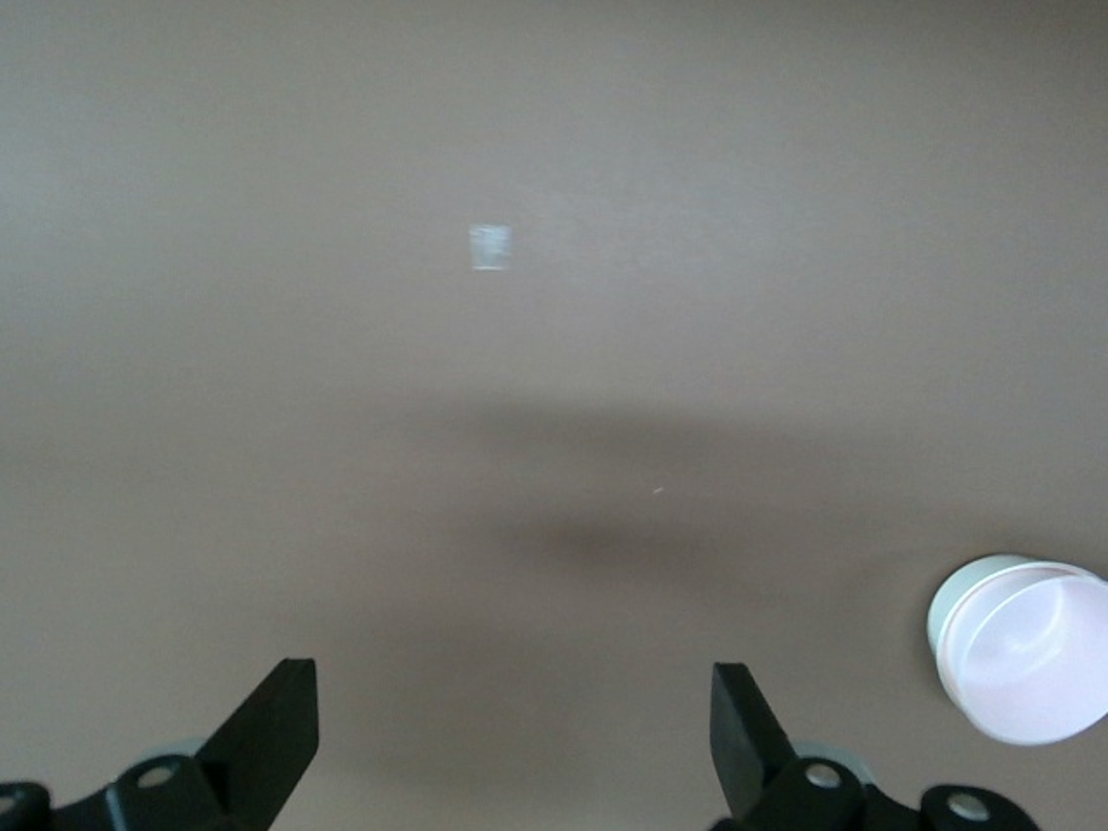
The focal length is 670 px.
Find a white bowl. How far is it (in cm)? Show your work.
Pixel: (949, 627)
Edges: (1017, 556), (1017, 745)
Size in the image = 745 − 556 = 189 px
Actual size ≈ 12.6 cm
Depth = focal length × actual size / size in the image = 670 × 12.6 / 189 = 44.7 cm
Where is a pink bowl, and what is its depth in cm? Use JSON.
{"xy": [1034, 658], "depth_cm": 46.9}
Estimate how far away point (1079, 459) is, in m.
0.453
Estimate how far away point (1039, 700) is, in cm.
45.9
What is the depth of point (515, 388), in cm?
48.3
